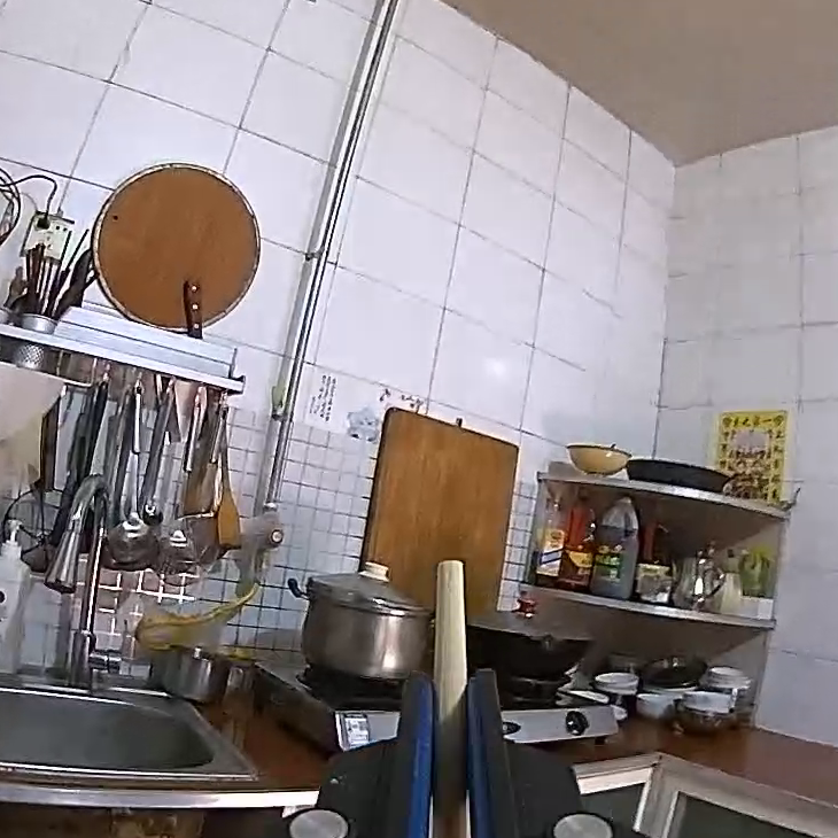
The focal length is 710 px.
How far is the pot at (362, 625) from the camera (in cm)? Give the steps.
Real size ≈ 19.6 cm
Edge pixels: (354, 572), (376, 679)
Size in pixels = √((376 − 354)² + (679 − 572)²) = 109 px
Distance = focal length × real size ÷ size in pixels = 710 × 19.6 ÷ 109 = 127.7 cm
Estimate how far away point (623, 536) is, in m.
1.950
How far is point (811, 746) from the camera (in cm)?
168.3
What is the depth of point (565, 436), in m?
2.087
